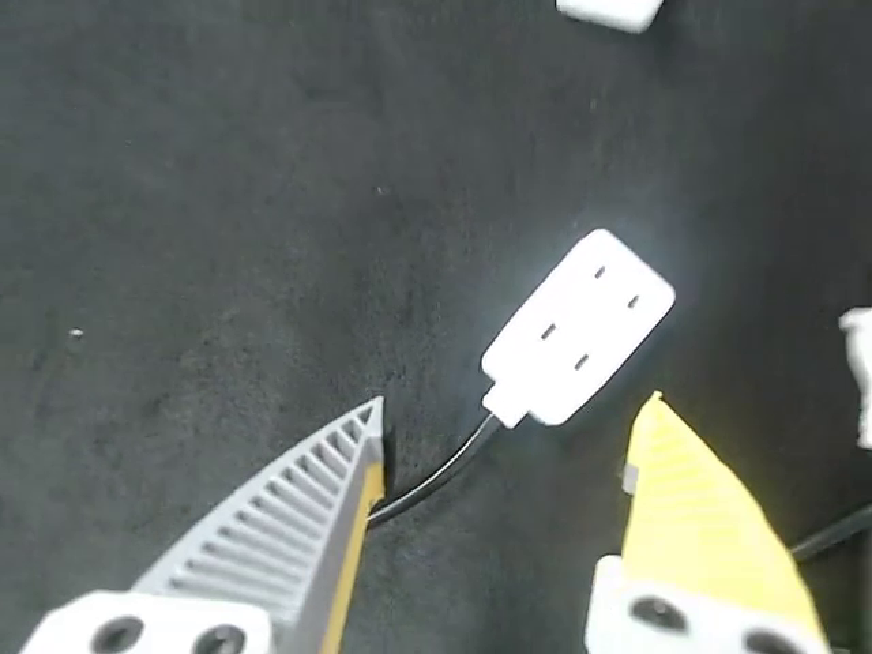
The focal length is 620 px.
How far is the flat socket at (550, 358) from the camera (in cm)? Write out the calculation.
Physical size ≈ 5.8 cm
Endpoints: (498, 418), (639, 258)
Apparent size = √((639 − 498)² + (418 − 258)²) = 213 px
Depth = focal length × physical size / apparent size = 620 × 5.8 / 213 = 16.9 cm
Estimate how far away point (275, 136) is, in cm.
19.0
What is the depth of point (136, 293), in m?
0.192
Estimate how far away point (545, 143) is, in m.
0.186
